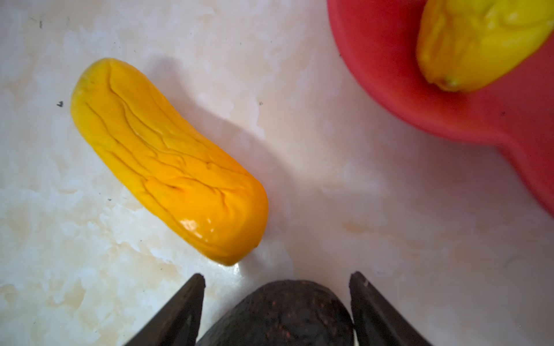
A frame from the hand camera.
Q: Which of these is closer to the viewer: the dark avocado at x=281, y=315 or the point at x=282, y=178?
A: the dark avocado at x=281, y=315
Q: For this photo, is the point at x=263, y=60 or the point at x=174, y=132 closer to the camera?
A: the point at x=174, y=132
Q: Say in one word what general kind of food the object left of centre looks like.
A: Vegetable
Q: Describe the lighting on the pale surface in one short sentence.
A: The light is soft, leaving a faint shadow beside the object on the left.
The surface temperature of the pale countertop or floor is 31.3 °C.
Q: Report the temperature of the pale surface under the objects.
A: 31.3 °C
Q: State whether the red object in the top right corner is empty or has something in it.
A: It has a yellow object in it.
